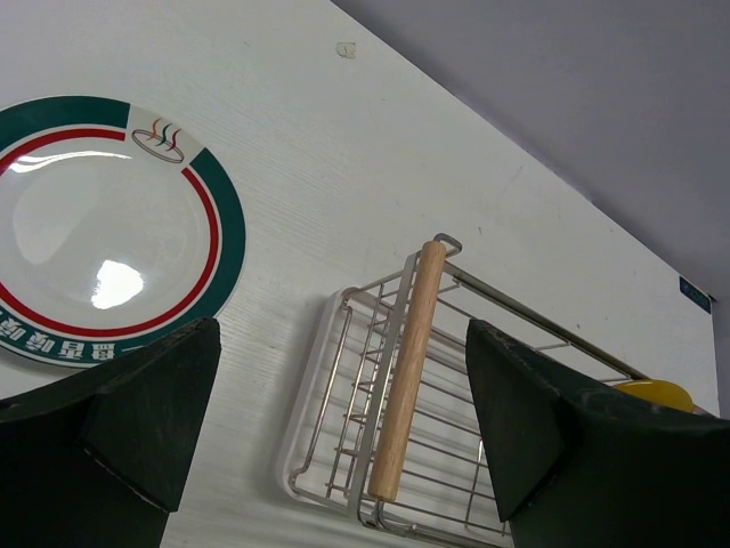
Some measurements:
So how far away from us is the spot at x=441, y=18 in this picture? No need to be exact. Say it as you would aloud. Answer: five hundred twenty millimetres
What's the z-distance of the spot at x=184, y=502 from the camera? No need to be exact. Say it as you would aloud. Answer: three hundred twenty-four millimetres
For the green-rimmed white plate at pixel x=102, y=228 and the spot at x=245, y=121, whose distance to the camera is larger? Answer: the spot at x=245, y=121
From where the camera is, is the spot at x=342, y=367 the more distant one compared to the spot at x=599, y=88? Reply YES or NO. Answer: NO
